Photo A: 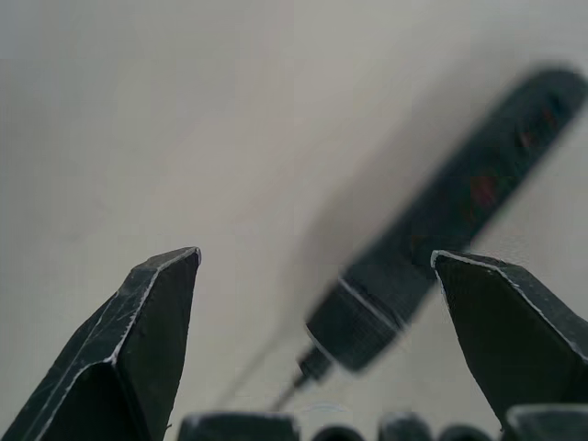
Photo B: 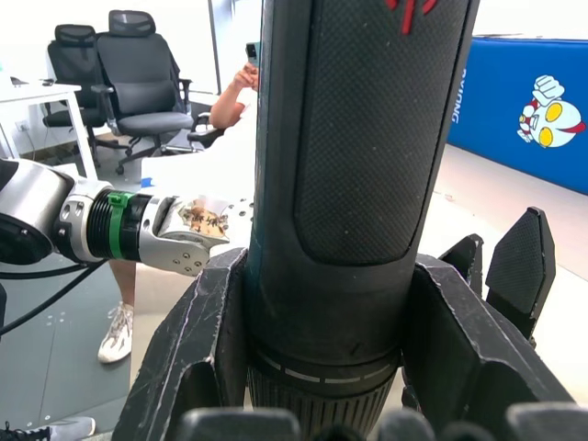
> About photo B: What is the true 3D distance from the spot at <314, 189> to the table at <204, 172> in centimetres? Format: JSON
{"answer_cm": 54.4}
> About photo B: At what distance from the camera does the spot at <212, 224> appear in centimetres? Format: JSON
{"answer_cm": 26.3}
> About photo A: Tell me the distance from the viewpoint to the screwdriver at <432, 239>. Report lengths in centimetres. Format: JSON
{"answer_cm": 16.3}
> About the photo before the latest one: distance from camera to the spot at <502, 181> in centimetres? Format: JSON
{"answer_cm": 16.6}
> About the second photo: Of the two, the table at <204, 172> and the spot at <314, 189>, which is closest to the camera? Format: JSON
{"answer": "spot at <314, 189>"}
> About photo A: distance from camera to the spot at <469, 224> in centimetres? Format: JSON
{"answer_cm": 16.5}
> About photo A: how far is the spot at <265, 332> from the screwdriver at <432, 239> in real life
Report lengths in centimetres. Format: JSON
{"answer_cm": 9.5}
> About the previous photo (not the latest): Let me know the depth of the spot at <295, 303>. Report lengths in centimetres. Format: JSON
{"answer_cm": 18.7}
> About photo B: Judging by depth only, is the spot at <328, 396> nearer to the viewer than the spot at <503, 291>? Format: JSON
{"answer": true}
